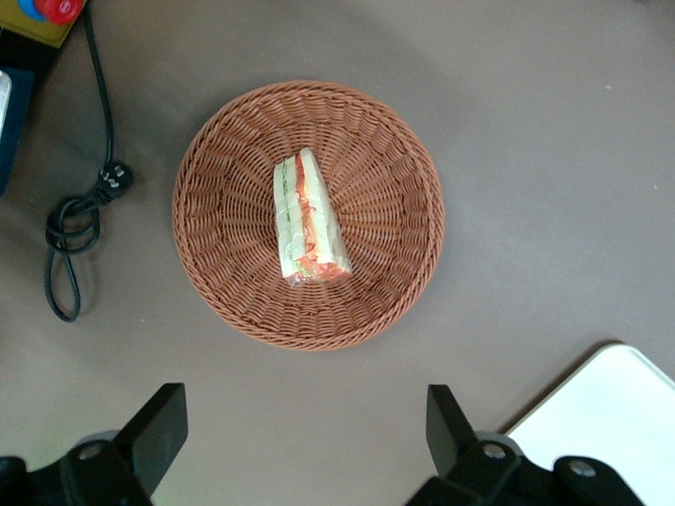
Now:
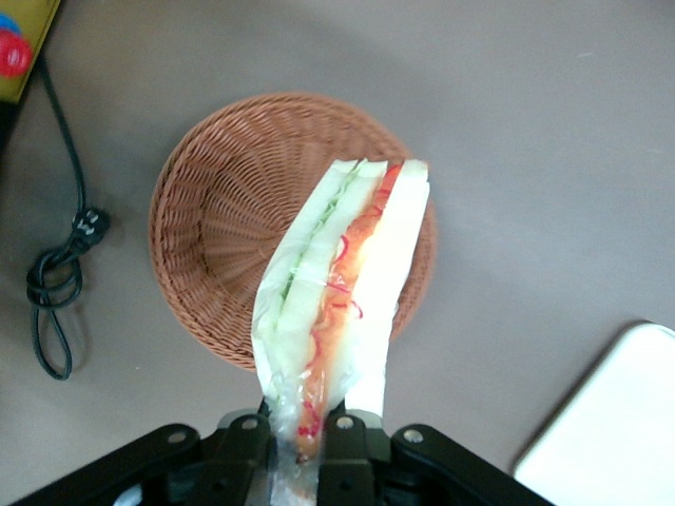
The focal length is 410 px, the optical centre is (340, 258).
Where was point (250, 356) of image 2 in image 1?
[254, 324]
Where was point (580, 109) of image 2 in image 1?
[595, 137]
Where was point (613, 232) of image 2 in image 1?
[605, 256]
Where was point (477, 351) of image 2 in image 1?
[462, 348]
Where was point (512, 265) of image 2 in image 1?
[507, 273]
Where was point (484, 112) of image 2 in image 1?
[506, 127]
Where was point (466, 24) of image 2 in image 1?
[503, 41]
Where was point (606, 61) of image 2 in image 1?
[627, 97]
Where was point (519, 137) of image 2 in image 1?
[534, 156]
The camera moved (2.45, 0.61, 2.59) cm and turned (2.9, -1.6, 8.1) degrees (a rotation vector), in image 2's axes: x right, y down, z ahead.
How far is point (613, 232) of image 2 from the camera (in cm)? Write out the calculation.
In image 1: (605, 256)
Lens distortion: small
Corrected for the turn = (605, 256) rotated by (-2.9, 1.6, -8.1) degrees = (620, 238)
Disparity in x = 620 − 613 = 7 px, too small to triangulate
Depth ≈ 45.2 cm
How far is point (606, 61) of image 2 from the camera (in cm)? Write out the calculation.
In image 1: (627, 97)
Lens distortion: small
Corrected for the turn = (627, 97) rotated by (-2.9, 1.6, -8.1) degrees = (614, 78)
Disparity in y = 78 − 61 = 17 px
Pixels from centre = 78 − 258 = -180 px
Depth = (focal length × move down − pixels from centre × move ahead) / disparity = (410 × 0.61 − (-180) × 2.59) / 17 = (250.1 − (-466.2)) / 17 = 716.3 / 17 = 42.1 cm
